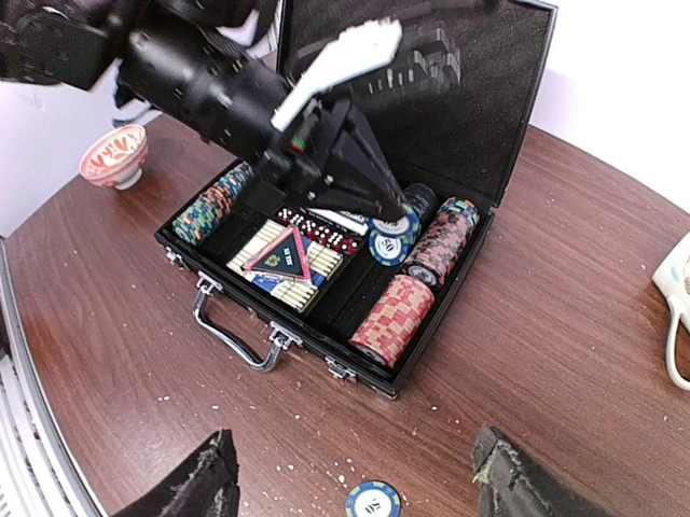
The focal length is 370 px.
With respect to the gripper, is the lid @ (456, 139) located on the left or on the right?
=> right
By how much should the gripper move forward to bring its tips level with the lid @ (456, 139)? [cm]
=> approx. 30.0 cm
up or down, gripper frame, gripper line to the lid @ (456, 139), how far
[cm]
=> 5.7 cm up
